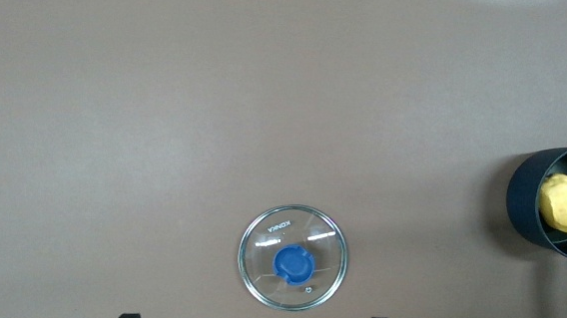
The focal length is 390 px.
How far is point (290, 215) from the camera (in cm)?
62.2
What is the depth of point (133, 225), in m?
0.62
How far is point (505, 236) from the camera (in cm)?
62.4
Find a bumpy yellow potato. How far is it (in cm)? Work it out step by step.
Position in the image: (562, 206)
Edges: (563, 174), (563, 231)
Apparent size = 231 − 174 = 57 px
True size ≈ 8.7 cm
Distance from the camera = focal length × true size ÷ apparent size = 390 × 8.7 ÷ 57 = 59.5 cm
